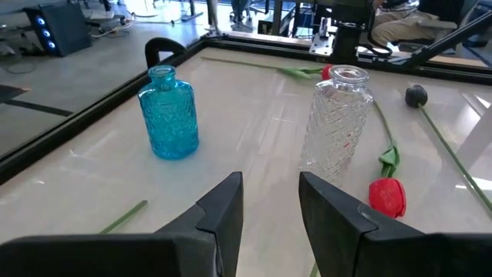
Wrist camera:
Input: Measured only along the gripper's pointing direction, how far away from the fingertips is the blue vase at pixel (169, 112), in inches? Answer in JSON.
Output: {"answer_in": 7.2}
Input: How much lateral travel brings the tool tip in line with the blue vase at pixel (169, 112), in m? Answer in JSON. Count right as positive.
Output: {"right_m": -0.101}
